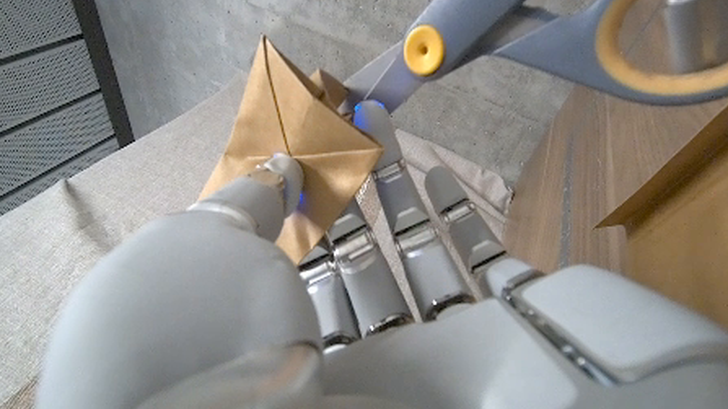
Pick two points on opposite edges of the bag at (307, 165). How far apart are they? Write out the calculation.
Physical size ≈ 5.0 cm
Endpoints: (236, 118), (353, 196)
Apparent size = √((353 − 236)² + (196 − 118)²) = 141 px
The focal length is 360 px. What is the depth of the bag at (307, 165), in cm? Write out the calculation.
Distance from the camera = focal length × physical size / apparent size = 360 × 5.0 / 141 = 12.8 cm
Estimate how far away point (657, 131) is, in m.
0.352
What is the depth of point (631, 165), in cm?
37.4
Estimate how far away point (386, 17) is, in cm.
90.2
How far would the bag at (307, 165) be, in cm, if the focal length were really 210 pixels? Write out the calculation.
Distance from the camera = focal length × physical size / apparent size = 210 × 5.0 / 141 = 7.4 cm
